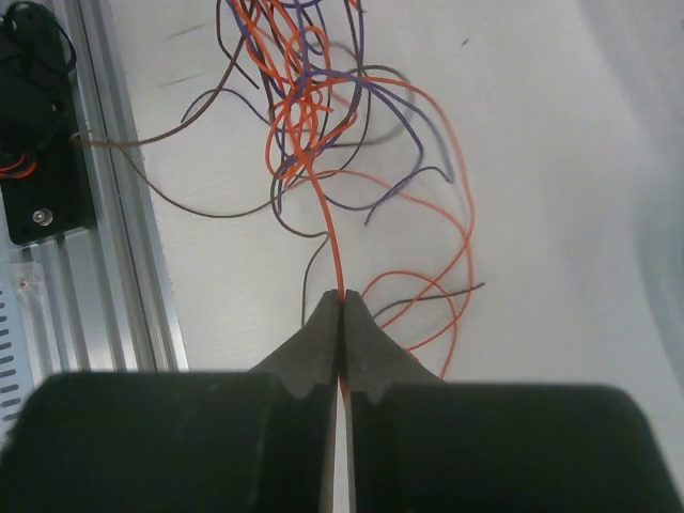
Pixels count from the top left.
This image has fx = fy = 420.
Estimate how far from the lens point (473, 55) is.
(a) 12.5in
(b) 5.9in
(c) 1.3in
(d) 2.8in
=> a
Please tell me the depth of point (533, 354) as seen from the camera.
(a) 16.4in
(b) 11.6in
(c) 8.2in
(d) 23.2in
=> b
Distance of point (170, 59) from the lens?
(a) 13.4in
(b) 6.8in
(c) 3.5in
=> a
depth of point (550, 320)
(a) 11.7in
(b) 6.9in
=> a
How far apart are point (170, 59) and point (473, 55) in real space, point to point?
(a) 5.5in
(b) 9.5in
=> b
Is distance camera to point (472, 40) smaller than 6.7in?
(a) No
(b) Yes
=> a
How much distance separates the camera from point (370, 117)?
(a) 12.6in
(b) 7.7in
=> a
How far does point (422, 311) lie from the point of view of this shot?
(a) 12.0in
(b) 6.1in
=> a
